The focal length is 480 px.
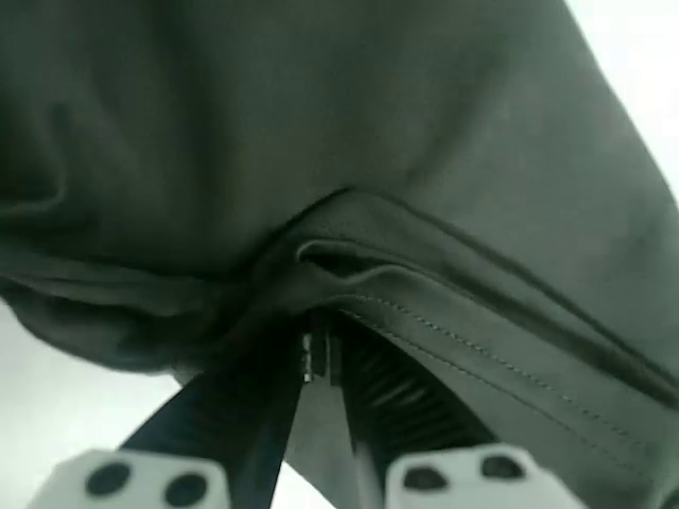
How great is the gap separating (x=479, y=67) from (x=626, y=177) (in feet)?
0.17

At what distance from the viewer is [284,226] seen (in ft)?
0.42

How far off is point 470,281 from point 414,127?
0.152ft

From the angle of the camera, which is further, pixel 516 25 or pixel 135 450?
pixel 516 25

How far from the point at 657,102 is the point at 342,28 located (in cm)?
8.3

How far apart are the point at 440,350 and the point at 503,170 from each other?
0.06 metres

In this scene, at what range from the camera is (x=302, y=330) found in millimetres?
121

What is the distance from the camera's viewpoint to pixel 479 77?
0.12 meters

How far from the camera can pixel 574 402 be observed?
151 millimetres

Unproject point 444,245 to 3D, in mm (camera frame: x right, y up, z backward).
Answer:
(26, 3, -133)

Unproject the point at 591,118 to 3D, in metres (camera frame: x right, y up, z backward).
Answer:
(0.062, 0.035, -0.124)

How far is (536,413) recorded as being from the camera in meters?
0.15

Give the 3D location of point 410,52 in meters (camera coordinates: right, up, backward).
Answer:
(0.015, 0.049, -0.117)

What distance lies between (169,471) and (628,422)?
0.473ft

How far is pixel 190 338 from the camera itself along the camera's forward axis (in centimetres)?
13.2

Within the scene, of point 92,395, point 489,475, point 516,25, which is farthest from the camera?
point 92,395

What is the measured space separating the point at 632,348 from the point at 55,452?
178 millimetres

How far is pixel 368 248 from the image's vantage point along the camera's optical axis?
0.13 metres

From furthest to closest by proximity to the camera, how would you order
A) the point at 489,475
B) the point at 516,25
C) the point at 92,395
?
the point at 92,395 → the point at 516,25 → the point at 489,475

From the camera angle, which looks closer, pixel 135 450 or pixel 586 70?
pixel 135 450

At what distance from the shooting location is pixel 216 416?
3.49 inches

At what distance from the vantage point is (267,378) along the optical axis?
10.1cm

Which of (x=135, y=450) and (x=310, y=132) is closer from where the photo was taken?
(x=135, y=450)
